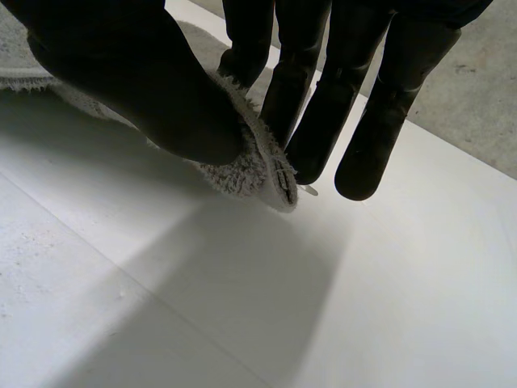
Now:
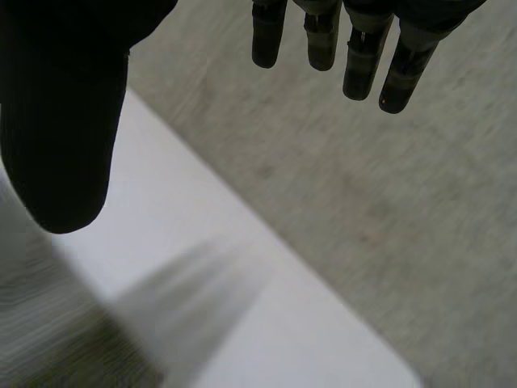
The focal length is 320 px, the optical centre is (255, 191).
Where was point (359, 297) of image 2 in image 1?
[463, 132]
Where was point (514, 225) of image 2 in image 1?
out of view
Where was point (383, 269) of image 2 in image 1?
[487, 94]
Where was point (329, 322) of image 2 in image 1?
[439, 152]
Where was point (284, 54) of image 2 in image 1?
out of view
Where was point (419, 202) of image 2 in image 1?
out of view
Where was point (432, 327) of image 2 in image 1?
out of view
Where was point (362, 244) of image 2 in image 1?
[458, 74]
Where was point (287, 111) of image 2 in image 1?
out of view
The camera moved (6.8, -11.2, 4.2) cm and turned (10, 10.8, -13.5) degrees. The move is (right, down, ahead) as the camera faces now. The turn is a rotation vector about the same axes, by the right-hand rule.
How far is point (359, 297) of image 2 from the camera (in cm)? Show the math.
Match in image 1: (463, 132)
Lens distortion: small
With the camera's turn undone = (463, 132) rotated by (-10, -10.8, 13.5) degrees = (386, 229)
Shift in y = 229 - 297 = -68 px
Pixels from centre = 229 - 191 = 38 px
Depth = (focal length * move down - pixels from centre * move ahead) / shift = (320 * (-11.2) - 38 * 4.2) / (-68) = (-3584 - 159.6) / (-68) = -3743.6 / (-68) = 55.1 cm
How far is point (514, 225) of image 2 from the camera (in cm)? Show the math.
Match in image 1: out of view, so can't triangulate
Depth ~ 44.7 cm
